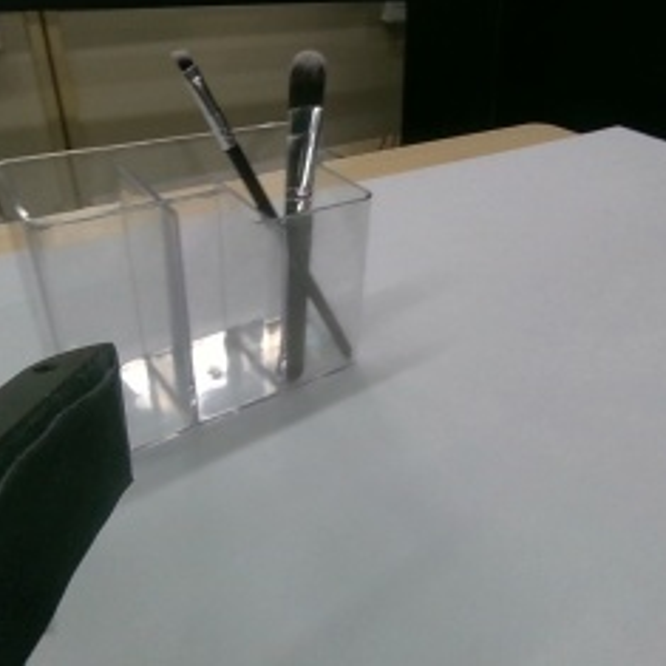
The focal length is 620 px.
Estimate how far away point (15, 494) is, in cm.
6.5
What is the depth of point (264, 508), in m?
0.222
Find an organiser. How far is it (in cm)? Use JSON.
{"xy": [216, 287], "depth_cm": 22.3}
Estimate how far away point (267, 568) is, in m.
0.202
